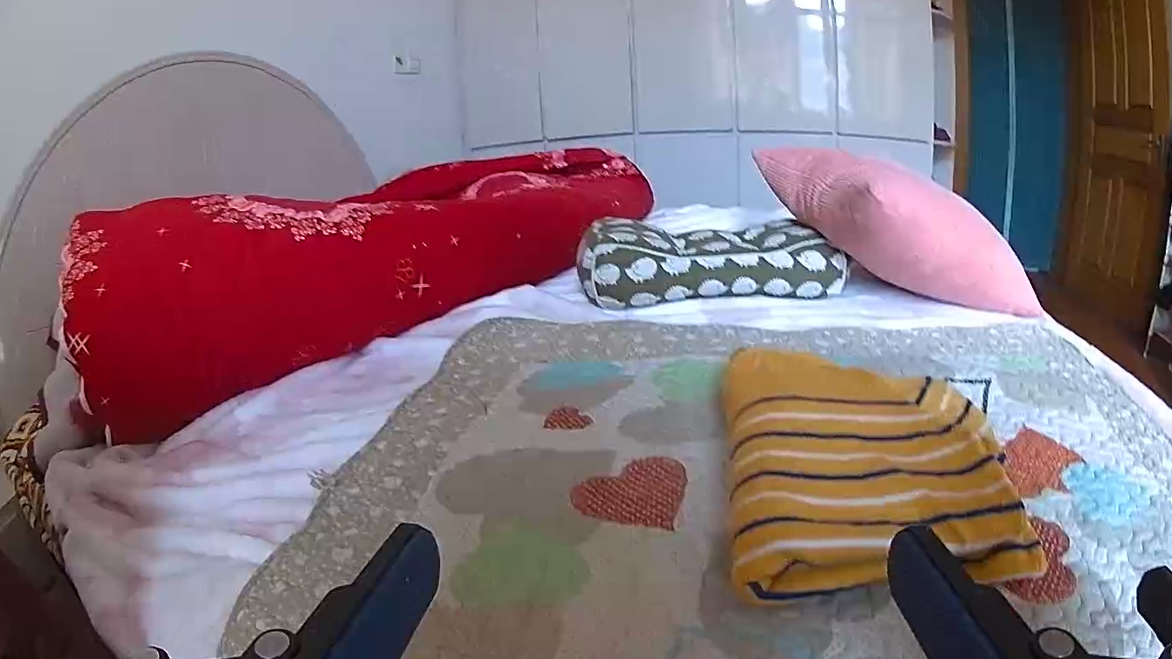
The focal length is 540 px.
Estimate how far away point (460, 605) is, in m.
0.303
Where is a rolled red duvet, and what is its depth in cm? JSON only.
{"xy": [277, 290], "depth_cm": 55.4}
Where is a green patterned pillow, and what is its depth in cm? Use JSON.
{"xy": [711, 264], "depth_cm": 78.0}
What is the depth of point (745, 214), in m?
1.407
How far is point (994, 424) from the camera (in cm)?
45.8
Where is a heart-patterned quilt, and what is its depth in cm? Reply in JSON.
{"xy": [581, 655], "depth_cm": 27.2}
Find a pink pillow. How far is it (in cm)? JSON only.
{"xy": [894, 229], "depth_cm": 62.2}
